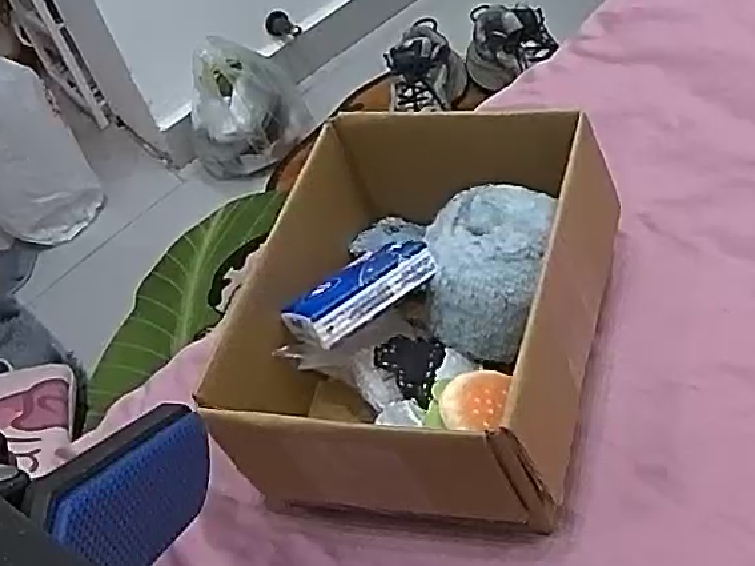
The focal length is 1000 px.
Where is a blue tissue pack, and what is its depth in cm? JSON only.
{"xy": [372, 284], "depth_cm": 47.6}
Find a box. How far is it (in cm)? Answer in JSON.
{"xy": [372, 164], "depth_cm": 57.3}
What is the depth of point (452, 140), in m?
0.548
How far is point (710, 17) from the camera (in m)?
0.706
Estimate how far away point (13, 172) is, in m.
1.368
